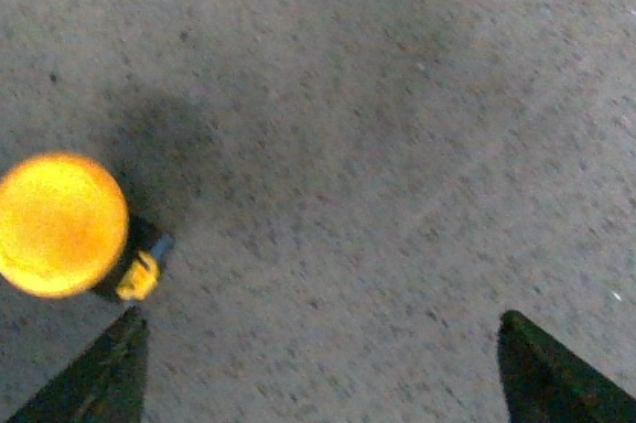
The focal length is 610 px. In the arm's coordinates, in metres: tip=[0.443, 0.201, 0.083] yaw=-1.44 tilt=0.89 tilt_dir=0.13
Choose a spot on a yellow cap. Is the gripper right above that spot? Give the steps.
Yellow cap: pixel (55, 218)
Going straight down, the gripper lands at: (293, 377)
Offset right in the image ≈ -0.064 m
Offset up in the image ≈ 0.034 m
Image right, in the arm's axes = (cos(yaw), sin(yaw)) = (cos(-1.44), sin(-1.44)) = (0.130, -0.991)
Image up, in the arm's axes = (-sin(yaw), cos(yaw)) = (0.991, 0.130)
Move = offset right × image right + offset up × image up = -0.064 × (0.130, -0.991) + 0.034 × (0.991, 0.130) = (0.025, 0.068) m
Goal = tip + move = (0.443, 0.201) + (0.025, 0.068) = (0.468, 0.269) m
Distance to move = √(0.025² + 0.068²) = 0.072 m
Lined up (within 0.02 m)? 0.072 ≥ 0.02, so no
